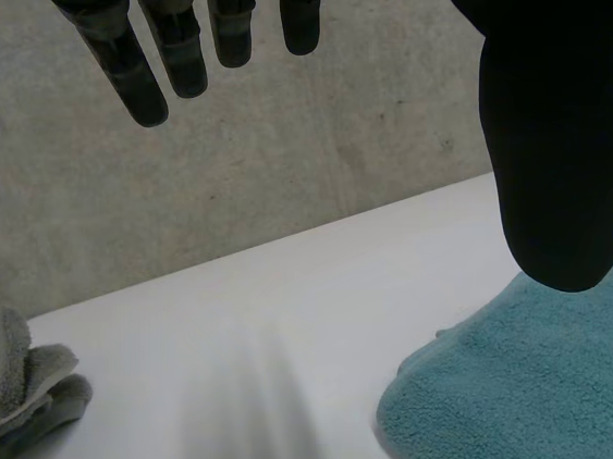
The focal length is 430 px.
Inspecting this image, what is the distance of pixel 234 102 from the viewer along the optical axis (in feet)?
2.14

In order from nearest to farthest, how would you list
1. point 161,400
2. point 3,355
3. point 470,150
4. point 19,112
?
point 3,355
point 161,400
point 19,112
point 470,150

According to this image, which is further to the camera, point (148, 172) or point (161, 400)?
point (148, 172)

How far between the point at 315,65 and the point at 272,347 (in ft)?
1.48

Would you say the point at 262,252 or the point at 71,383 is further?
the point at 262,252

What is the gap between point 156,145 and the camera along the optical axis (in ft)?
2.11

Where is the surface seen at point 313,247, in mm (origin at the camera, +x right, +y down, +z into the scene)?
(10, 27, 648)

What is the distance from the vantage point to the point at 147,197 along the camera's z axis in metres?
0.66

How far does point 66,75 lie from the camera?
0.59 metres

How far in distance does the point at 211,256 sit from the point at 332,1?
44.5 centimetres

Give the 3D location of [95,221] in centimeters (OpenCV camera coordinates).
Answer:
(-31.9, -1.3, 65.2)

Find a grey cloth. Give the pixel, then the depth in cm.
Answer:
(12, 376), 31.1 cm

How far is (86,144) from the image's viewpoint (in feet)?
2.04

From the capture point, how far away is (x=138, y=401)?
0.39 metres

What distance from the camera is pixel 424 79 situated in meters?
0.71

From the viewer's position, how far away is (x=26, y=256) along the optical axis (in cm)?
64.3

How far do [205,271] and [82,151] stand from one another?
0.25m

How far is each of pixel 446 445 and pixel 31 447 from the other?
0.33 metres
